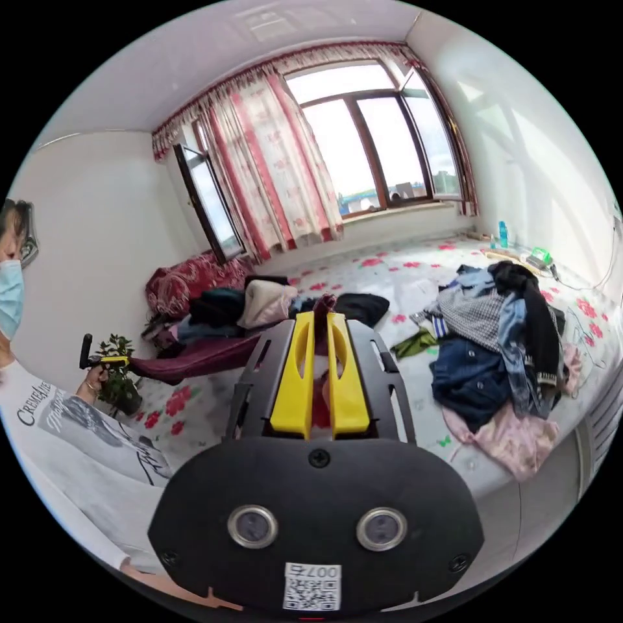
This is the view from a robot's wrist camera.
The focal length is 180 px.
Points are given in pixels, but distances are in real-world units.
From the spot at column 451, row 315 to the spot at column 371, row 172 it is 6 ft.
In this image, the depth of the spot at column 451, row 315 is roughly 2 ft.
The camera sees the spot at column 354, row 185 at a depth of 6 ft.
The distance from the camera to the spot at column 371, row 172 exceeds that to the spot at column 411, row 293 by 2 ft.
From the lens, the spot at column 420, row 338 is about 2 ft away.
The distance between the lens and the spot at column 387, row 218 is 6 ft.
